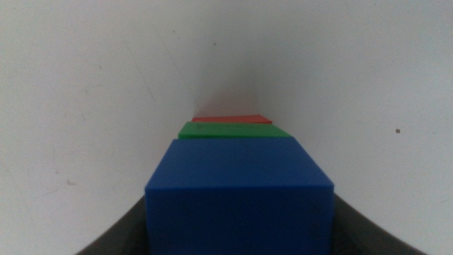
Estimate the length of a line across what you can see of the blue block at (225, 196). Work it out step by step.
Physical size ≈ 5.6 cm
Edge pixels: (145, 196), (333, 196)
Size in the image = 333 - 145 = 188 px
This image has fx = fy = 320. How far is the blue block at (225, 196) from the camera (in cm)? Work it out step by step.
Distance from the camera = focal length × physical size / size in the image = 320 × 5.6 / 188 = 9.5 cm
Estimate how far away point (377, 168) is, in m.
0.25
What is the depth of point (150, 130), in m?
0.23
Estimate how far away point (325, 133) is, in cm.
24.2
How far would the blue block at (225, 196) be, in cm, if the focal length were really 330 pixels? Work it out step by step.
Distance from the camera = focal length × physical size / size in the image = 330 × 5.6 / 188 = 9.8 cm
